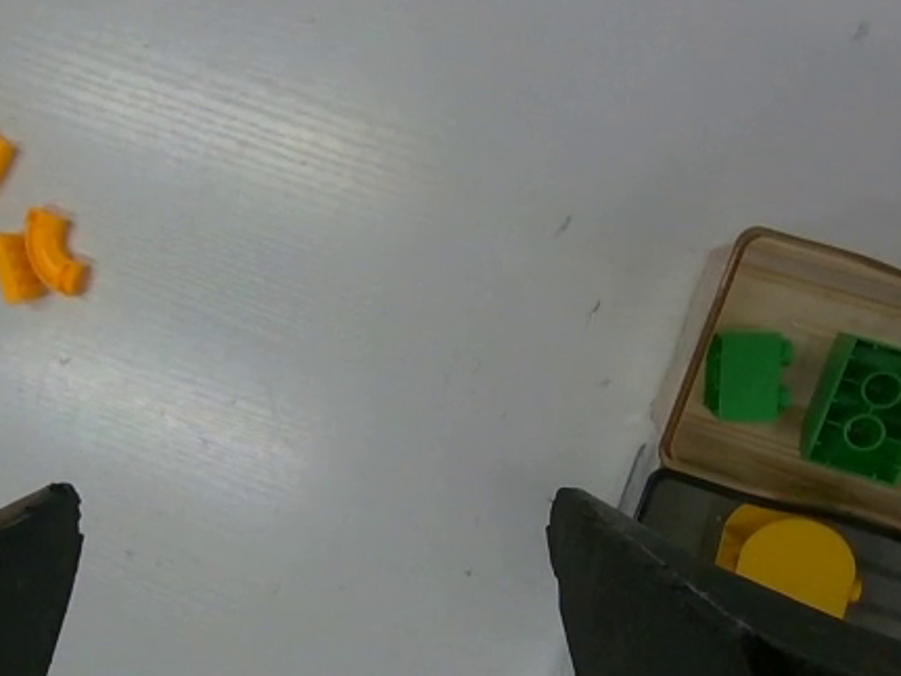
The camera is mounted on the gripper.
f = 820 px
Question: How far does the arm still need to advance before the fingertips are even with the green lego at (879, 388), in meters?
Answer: about 0.111 m

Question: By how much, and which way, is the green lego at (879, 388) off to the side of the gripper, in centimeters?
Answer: right: 19.7 cm

